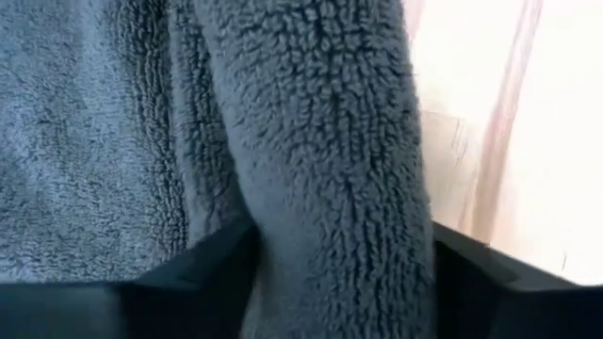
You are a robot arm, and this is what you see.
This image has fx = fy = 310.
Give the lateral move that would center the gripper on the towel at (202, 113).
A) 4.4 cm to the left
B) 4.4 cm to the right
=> A
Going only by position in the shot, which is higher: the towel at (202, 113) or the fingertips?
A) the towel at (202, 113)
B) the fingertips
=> A
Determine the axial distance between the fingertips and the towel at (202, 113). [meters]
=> 0.006 m.
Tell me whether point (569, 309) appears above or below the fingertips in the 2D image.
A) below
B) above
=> A
